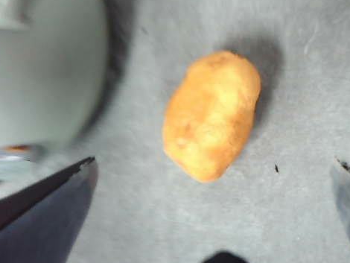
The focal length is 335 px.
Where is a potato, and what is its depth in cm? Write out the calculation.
Pixel: (210, 115)
Edge pixels: (180, 166), (245, 58)
Apparent span = √((245 − 180)² + (166 − 58)²) = 126 px
Actual span ≈ 8.5 cm
Depth = focal length × actual span ÷ apparent span = 335 × 8.5 ÷ 126 = 22.6 cm
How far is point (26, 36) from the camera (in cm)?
22.8
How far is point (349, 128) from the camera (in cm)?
22.7
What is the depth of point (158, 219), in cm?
30.3
